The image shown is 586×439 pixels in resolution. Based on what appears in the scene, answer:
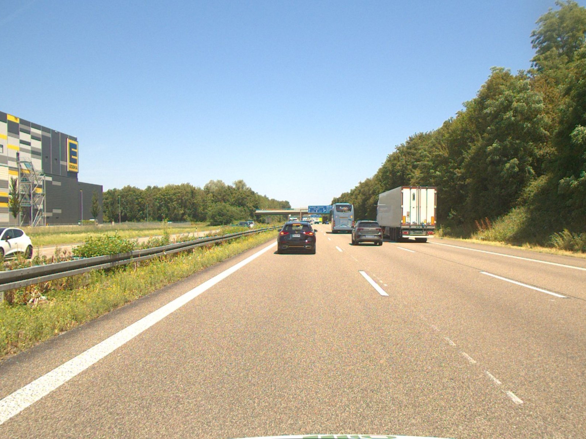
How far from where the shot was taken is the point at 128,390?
548 centimetres

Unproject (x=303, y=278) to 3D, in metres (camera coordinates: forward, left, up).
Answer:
(16.11, -0.28, -1.53)

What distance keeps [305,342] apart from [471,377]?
237 centimetres

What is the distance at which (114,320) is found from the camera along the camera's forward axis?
30.4 ft

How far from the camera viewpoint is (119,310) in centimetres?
1036

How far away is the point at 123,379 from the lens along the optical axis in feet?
19.2

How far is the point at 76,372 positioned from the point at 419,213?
3773cm

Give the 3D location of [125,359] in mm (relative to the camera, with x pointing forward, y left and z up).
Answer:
(6676, 1859, -1483)

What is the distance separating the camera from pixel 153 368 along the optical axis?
6.27 meters

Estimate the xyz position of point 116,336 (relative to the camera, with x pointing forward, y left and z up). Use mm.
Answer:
(8074, 2372, -1505)

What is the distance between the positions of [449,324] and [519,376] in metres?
3.08

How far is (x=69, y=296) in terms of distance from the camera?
37.4 ft

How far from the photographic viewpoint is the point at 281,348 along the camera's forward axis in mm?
7313

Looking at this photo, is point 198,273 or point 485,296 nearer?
point 485,296

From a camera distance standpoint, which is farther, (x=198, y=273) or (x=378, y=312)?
(x=198, y=273)

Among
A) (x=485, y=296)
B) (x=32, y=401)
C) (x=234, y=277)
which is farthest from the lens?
(x=234, y=277)

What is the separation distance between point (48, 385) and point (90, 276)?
345 inches

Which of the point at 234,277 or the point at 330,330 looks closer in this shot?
the point at 330,330

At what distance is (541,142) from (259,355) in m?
51.3

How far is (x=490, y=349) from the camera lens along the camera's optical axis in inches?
283

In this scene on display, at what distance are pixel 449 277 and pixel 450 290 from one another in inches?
134

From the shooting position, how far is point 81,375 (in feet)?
19.7

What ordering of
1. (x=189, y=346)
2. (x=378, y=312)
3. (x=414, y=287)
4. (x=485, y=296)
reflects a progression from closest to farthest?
(x=189, y=346) < (x=378, y=312) < (x=485, y=296) < (x=414, y=287)
